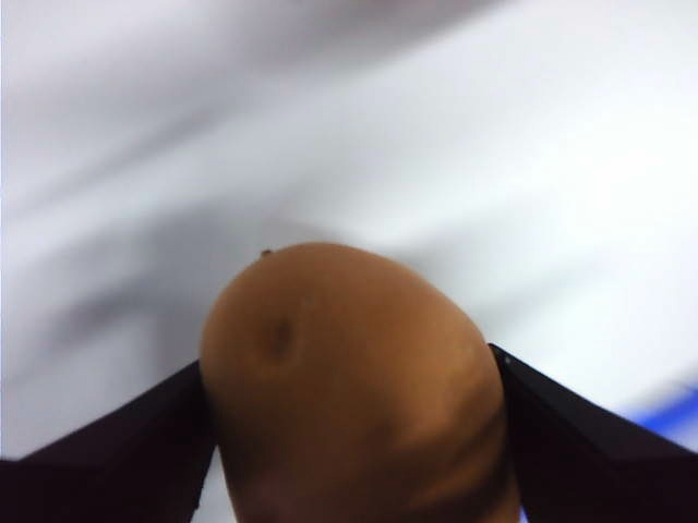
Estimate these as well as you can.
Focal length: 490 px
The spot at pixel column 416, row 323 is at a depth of 10.3 centimetres.
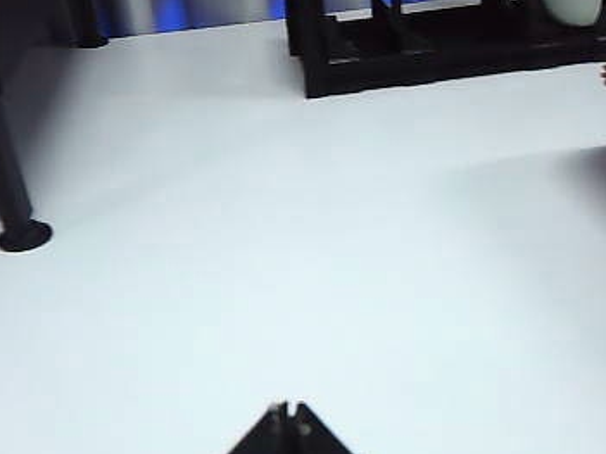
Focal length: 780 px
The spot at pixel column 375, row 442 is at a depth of 26.9 centimetres.
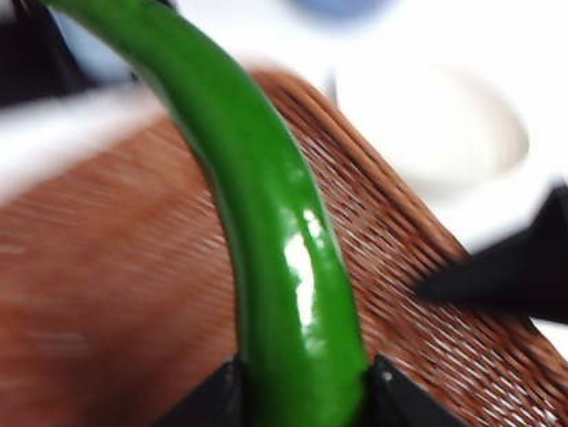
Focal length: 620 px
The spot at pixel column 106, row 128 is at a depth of 53.0 centimetres.
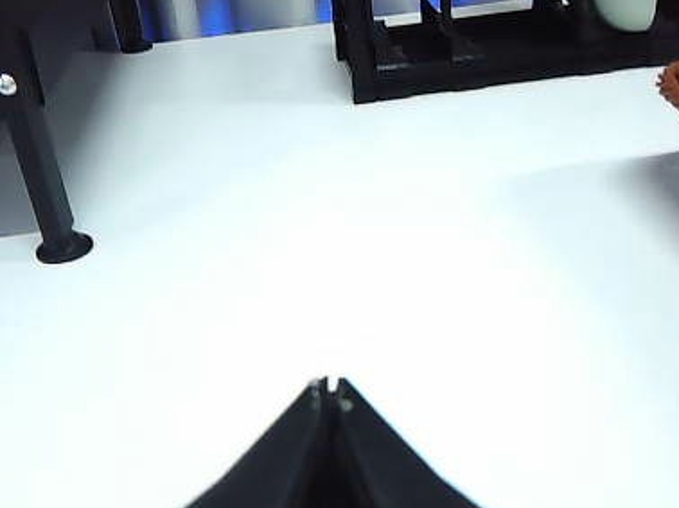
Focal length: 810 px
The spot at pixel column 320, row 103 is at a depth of 57.5 centimetres.
